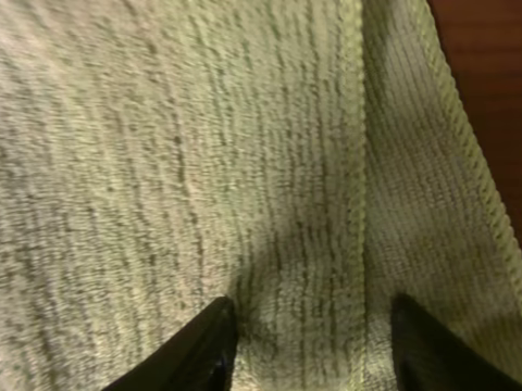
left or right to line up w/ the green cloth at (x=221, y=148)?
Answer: It's left for the green cloth at (x=221, y=148).
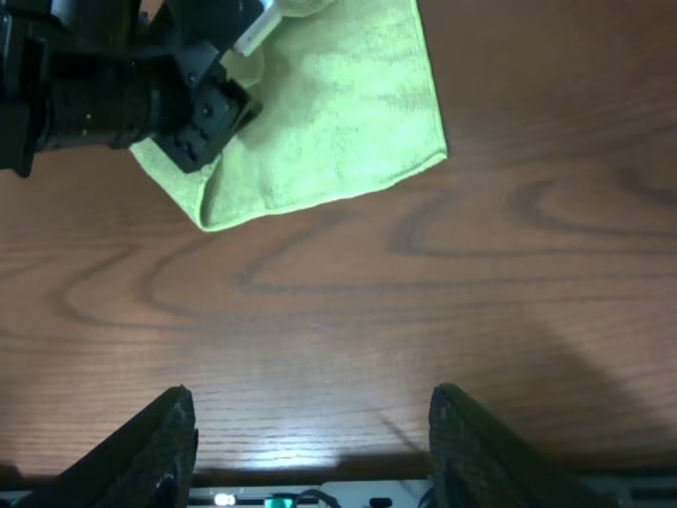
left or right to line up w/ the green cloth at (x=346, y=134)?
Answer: It's right for the green cloth at (x=346, y=134).
